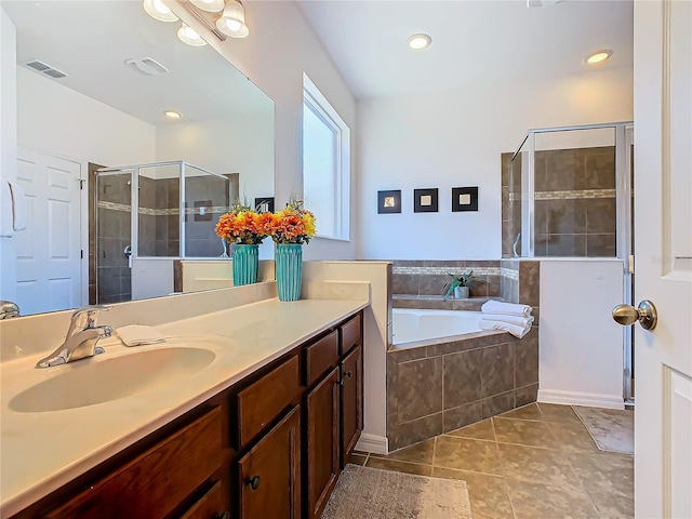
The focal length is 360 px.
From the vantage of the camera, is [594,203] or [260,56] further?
[594,203]

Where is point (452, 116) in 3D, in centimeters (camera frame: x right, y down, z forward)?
(107, -145, 361)

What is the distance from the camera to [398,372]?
1.97m

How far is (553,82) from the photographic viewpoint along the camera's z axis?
3.35 metres

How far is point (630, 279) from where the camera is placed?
2.57m

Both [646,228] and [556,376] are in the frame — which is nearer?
[646,228]

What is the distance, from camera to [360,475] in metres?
1.74

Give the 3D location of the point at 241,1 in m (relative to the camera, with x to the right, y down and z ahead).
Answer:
(-0.52, -1.28, 1.78)

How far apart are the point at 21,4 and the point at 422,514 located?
2.05m

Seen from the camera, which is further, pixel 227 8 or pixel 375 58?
pixel 375 58

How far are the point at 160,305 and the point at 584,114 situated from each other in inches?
151

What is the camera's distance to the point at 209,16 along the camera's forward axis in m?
1.52

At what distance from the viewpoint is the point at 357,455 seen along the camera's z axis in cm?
191

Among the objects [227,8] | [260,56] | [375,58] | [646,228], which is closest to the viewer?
[646,228]

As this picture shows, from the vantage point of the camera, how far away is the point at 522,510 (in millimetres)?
1492

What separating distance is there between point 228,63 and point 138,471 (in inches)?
66.7

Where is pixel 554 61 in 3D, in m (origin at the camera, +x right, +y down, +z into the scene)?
(1.79, -1.71, 3.08)

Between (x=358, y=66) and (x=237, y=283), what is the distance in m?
2.37

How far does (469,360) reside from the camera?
7.40 ft

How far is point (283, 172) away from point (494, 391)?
1978 mm

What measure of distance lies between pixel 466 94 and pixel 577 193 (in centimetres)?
141

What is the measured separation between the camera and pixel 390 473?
1751 mm

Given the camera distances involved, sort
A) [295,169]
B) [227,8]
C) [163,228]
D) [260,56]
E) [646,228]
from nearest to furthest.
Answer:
[646,228]
[163,228]
[227,8]
[260,56]
[295,169]
